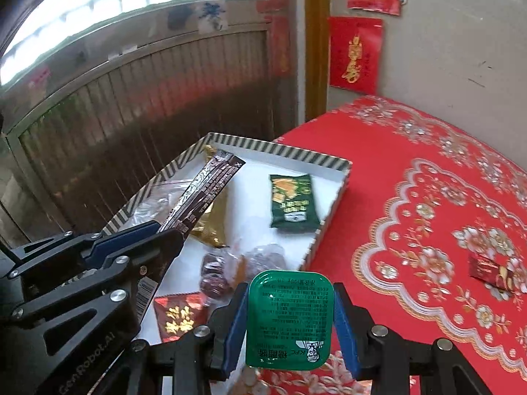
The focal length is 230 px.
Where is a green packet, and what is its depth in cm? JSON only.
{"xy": [293, 202], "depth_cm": 24.7}
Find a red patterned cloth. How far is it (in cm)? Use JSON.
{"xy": [457, 187], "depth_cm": 28.8}
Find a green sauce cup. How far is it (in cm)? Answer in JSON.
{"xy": [289, 319], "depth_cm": 10.5}
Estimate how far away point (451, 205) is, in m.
0.262
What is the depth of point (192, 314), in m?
0.163
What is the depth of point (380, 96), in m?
0.557
